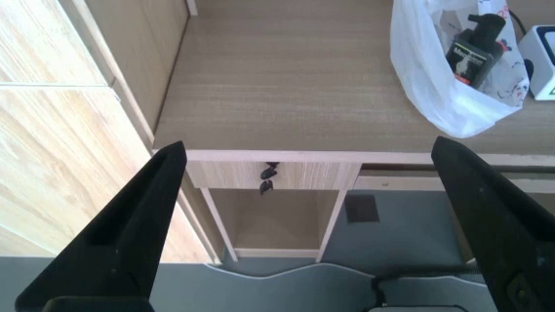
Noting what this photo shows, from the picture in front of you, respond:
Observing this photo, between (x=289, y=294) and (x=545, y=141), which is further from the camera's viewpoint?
(x=289, y=294)

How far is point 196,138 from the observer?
466 millimetres

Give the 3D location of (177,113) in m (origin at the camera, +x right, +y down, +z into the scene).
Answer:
(-0.155, -0.064, 0.494)

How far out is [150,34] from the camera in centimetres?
46.6

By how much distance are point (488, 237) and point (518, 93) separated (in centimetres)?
46.4

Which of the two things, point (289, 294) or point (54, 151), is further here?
point (289, 294)

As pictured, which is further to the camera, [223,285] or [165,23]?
[223,285]

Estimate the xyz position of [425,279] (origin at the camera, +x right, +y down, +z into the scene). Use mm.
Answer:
(485, 405, 1032)

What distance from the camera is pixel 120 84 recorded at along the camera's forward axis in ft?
1.297

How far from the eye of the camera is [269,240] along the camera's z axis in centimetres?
98.1

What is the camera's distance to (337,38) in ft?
1.985

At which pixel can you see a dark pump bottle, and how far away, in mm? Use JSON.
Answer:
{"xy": [473, 51], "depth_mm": 449}

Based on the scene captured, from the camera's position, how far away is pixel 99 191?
59.0 centimetres

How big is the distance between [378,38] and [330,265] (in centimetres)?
73.9

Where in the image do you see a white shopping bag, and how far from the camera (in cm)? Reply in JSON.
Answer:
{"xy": [432, 80], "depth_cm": 43.1}

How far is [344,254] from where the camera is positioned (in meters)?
1.077

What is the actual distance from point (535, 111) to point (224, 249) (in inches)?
35.56

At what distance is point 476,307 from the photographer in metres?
0.991

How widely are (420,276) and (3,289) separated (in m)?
1.381
